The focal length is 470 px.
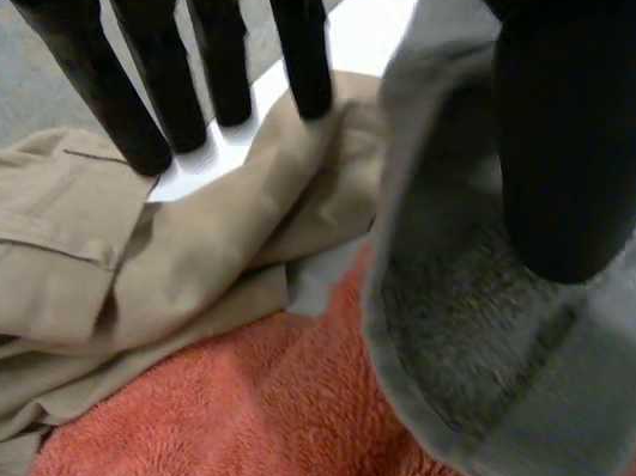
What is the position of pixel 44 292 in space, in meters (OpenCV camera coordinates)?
(-0.091, 0.018, 0.152)

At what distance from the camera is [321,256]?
0.210 metres

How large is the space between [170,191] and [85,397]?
0.255 m

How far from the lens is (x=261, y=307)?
19.7cm

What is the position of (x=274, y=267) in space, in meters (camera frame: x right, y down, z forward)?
(-0.019, 0.013, 0.206)

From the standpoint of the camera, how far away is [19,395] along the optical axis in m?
0.181

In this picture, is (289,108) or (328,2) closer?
(289,108)

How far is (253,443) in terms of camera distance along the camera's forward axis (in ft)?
0.415

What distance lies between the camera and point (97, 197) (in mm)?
212

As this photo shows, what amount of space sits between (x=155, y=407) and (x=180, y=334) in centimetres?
2.8

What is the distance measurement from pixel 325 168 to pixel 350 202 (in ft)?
0.068

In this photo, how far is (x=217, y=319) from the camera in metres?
0.190

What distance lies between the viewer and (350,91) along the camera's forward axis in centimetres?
21.3

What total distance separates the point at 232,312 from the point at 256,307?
0.010 metres

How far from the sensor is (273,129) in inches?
9.14

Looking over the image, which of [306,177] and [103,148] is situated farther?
[103,148]

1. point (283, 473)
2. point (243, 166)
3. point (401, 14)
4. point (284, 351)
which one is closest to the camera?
point (283, 473)

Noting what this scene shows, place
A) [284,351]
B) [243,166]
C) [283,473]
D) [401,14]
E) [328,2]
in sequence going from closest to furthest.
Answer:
1. [283,473]
2. [284,351]
3. [243,166]
4. [401,14]
5. [328,2]

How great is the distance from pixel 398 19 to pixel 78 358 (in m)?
0.346

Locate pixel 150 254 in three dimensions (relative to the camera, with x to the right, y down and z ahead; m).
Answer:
(-0.069, 0.007, 0.191)

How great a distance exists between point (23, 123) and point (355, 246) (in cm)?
40.9

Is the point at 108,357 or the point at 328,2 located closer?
the point at 108,357

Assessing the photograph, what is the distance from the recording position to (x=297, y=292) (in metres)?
0.204
